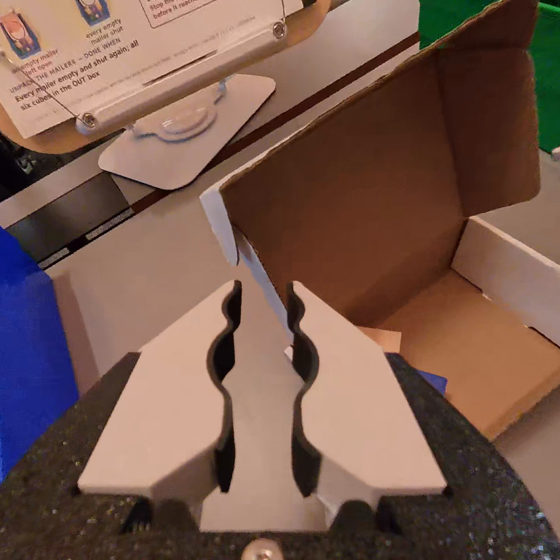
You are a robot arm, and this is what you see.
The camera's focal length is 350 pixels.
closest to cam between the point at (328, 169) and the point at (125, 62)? the point at (328, 169)
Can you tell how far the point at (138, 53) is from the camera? 33.0 centimetres
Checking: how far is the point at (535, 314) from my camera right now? 23.8 centimetres
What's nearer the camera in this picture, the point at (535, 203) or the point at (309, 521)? the point at (309, 521)
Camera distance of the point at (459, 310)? 26.3 centimetres
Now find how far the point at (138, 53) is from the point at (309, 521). 39.6 centimetres
